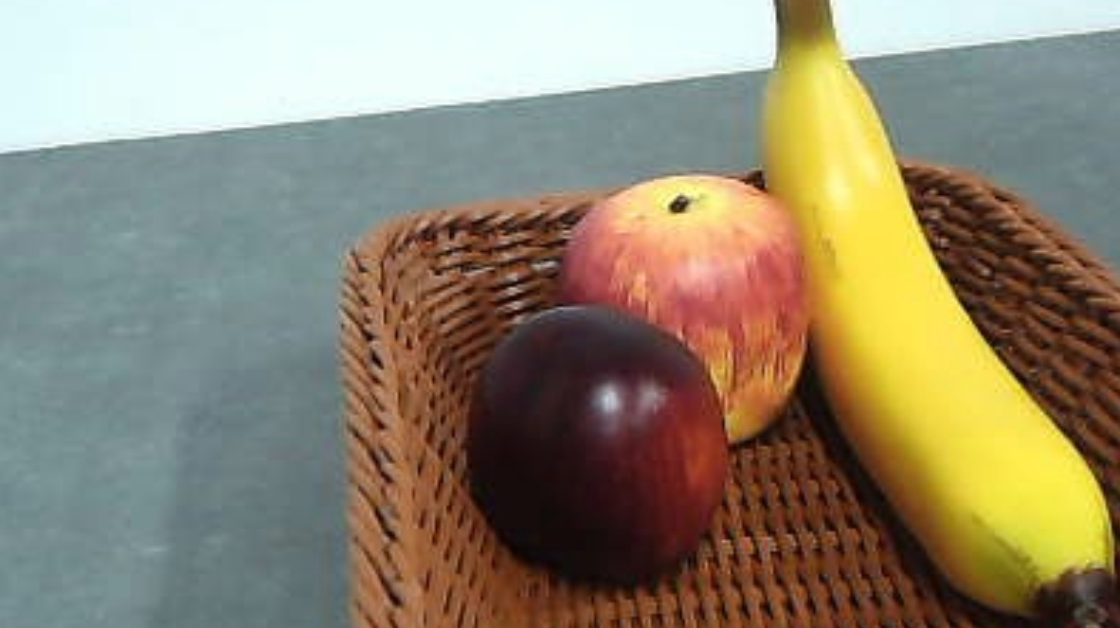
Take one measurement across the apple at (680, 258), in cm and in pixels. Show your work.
True span ≈ 7.1 cm
Edge pixels: (608, 196), (802, 363)
Span in pixels = √((802 - 608)² + (363 - 196)²) = 256 px
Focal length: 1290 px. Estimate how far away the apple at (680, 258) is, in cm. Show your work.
Distance = focal length × true span / span in pixels = 1290 × 7.1 / 256 = 35.8 cm
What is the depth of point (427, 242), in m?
0.398
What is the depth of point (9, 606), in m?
0.354
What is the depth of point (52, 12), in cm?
66.7
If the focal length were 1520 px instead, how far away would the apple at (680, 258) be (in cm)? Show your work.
Distance = focal length × true span / span in pixels = 1520 × 7.1 / 256 = 42.2 cm
